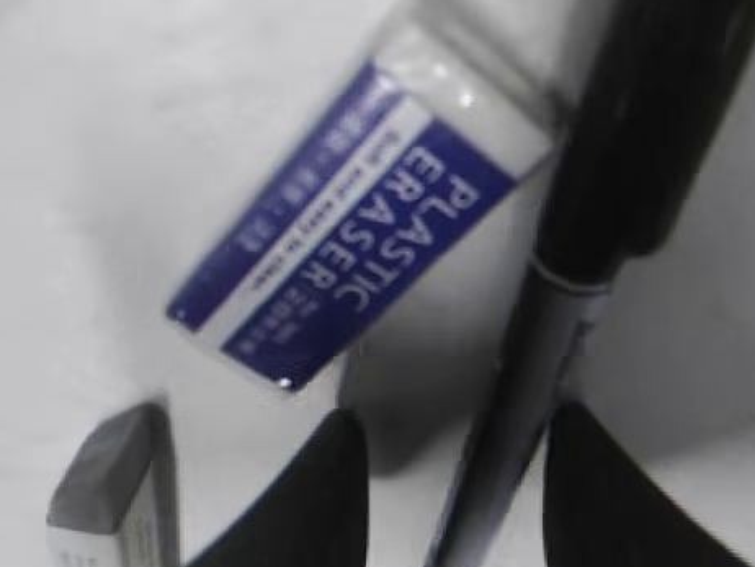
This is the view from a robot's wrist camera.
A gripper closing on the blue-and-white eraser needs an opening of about 0.8 inches.
